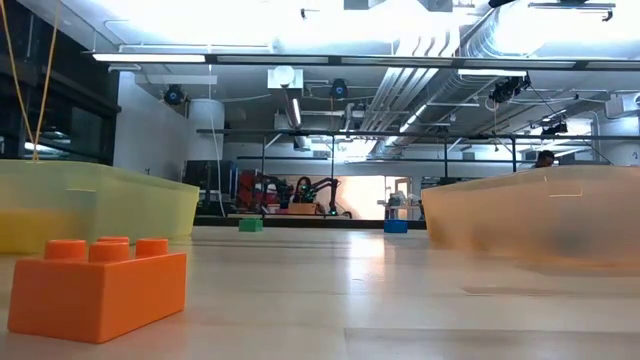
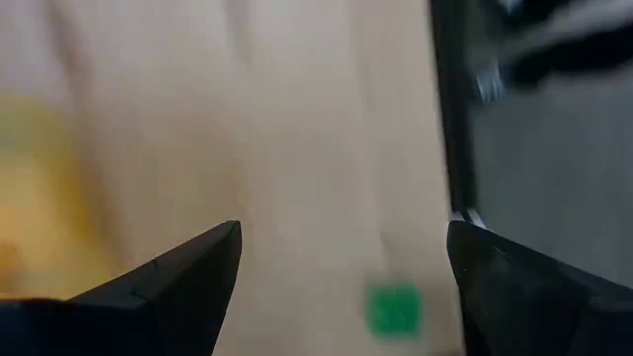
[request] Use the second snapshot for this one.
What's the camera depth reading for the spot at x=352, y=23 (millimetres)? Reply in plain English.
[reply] The range from the camera to the spot at x=352, y=23 is 209 millimetres.
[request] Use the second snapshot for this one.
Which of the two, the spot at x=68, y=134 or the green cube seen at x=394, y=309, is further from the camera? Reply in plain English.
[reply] Comparing how far the spot at x=68, y=134 and the green cube seen at x=394, y=309 are from the camera, the farther is the green cube seen at x=394, y=309.
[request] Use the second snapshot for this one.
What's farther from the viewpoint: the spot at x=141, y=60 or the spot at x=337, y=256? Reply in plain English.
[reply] Measured from the camera, the farther of the spot at x=141, y=60 and the spot at x=337, y=256 is the spot at x=337, y=256.
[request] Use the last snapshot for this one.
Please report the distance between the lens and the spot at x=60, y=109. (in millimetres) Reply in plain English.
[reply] The camera sees the spot at x=60, y=109 at a depth of 192 millimetres.
